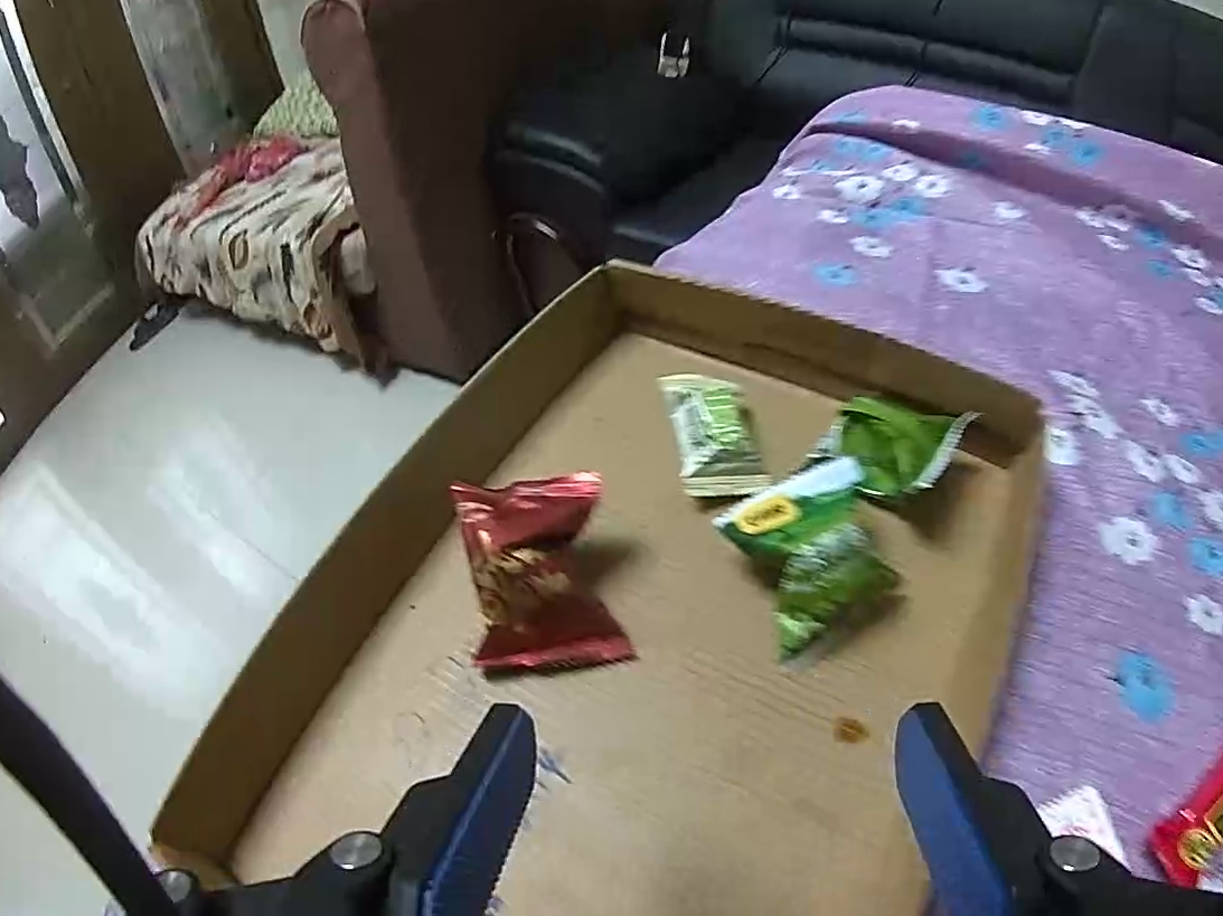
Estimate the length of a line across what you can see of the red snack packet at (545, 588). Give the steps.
Physical size ≈ 6.0 cm
Edge pixels: (530, 479), (556, 664)
Apparent size = √((556 - 530)² + (664 - 479)²) = 187 px
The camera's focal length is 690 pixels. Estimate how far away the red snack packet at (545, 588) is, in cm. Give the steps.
Depth = focal length × physical size / apparent size = 690 × 6.0 / 187 = 22.1 cm
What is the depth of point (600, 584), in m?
0.23
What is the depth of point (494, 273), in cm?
127.3
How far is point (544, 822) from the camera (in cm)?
19.0
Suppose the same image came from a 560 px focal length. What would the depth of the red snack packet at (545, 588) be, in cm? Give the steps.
Depth = focal length × physical size / apparent size = 560 × 6.0 / 187 = 18.0 cm
